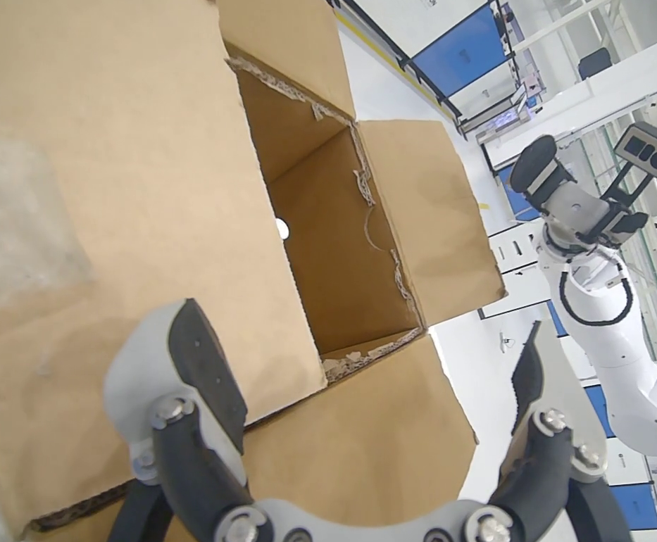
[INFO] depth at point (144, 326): 0.100m
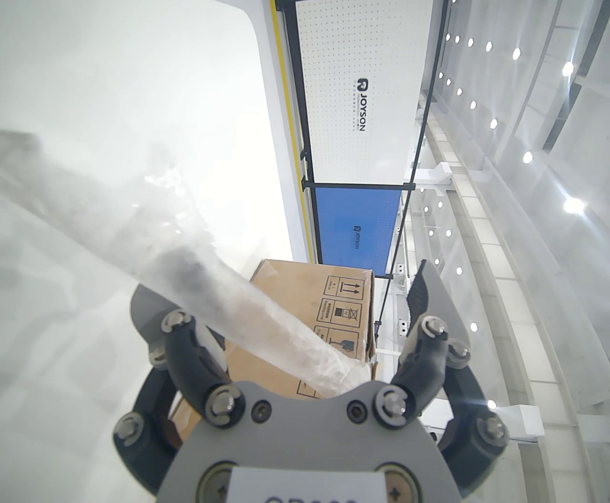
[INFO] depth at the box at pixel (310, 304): 0.277m
